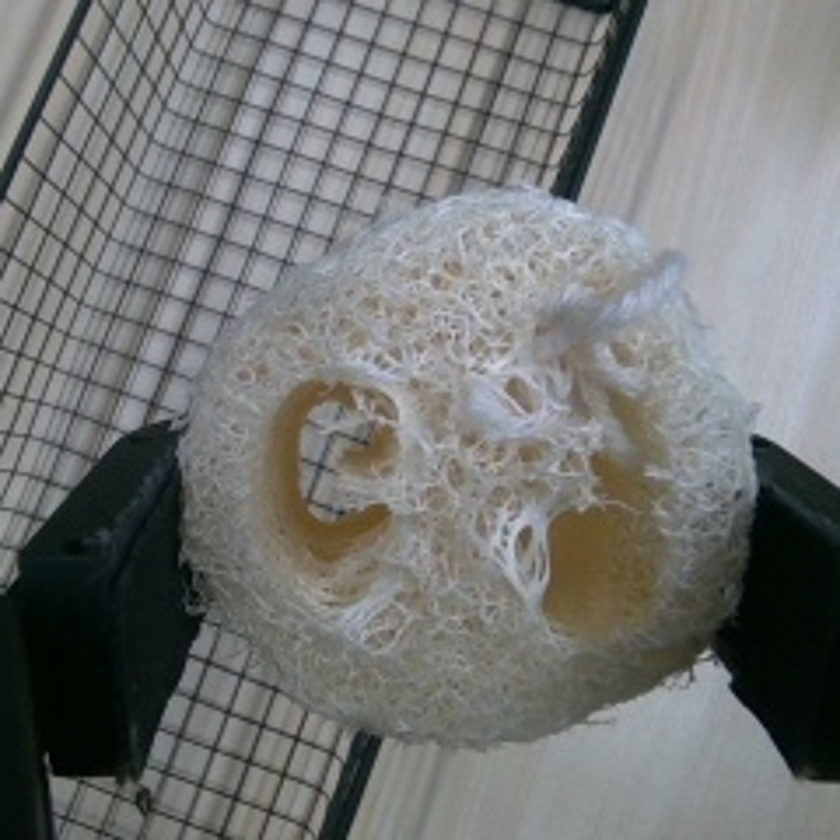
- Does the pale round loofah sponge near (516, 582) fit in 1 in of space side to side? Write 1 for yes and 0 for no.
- 0
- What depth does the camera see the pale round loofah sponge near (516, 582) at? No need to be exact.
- ~0.08 m
